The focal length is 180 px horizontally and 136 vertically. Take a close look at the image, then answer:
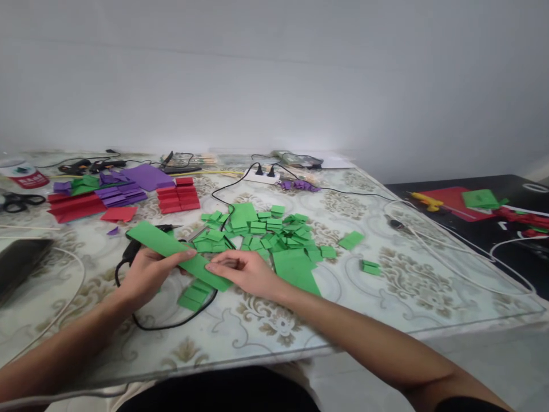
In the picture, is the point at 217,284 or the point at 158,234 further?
the point at 217,284

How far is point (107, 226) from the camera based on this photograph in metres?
0.39

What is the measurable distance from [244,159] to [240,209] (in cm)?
41.2

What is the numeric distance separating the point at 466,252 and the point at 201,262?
677mm

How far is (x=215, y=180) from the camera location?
63.2cm

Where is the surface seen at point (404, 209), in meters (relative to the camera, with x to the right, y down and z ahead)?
(0.416, 0.016, 0.688)

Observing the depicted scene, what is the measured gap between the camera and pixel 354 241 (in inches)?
20.25

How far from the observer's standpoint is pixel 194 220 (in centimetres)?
46.3

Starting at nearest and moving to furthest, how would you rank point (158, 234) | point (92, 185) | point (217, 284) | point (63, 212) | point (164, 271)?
point (164, 271), point (158, 234), point (217, 284), point (63, 212), point (92, 185)

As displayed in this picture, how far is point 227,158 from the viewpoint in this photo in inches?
31.06

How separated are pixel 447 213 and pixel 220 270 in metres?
0.90

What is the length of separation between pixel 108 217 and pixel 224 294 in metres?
0.38

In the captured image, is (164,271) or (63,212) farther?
(63,212)

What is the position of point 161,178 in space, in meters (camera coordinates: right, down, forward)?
(-0.382, -0.126, 0.557)

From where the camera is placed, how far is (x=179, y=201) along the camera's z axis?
46.7 centimetres

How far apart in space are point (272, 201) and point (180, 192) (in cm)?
28.6

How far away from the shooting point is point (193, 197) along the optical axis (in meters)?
0.50

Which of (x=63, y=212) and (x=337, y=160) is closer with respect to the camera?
(x=63, y=212)

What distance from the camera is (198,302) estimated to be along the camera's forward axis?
30.4cm

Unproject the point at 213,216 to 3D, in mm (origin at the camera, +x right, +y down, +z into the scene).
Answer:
(-163, 37, 466)

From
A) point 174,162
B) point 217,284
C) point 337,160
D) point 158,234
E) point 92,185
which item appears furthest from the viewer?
point 337,160

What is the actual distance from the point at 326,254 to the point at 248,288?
0.25m

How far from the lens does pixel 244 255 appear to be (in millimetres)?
304
